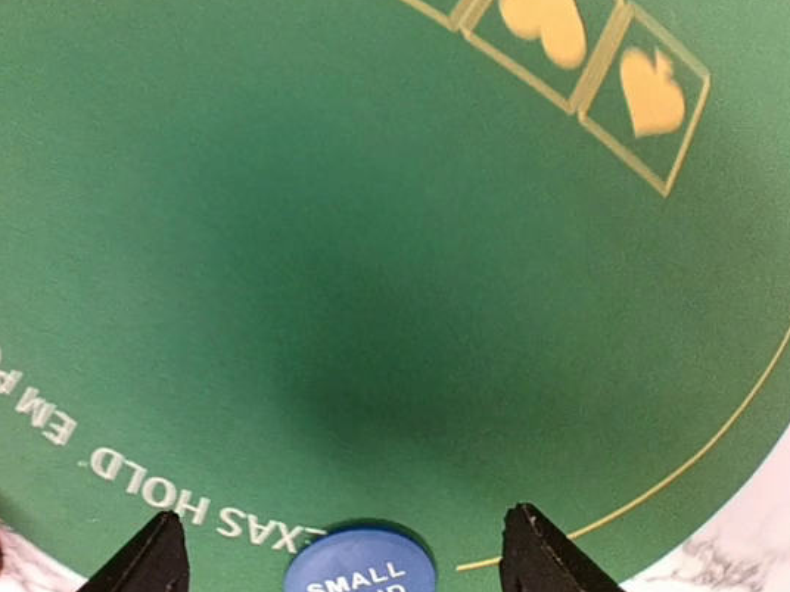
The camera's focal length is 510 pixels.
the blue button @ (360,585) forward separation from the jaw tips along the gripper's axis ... 0.023 m
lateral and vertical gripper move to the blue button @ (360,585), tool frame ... 0.005 m to the right, 0.059 m down
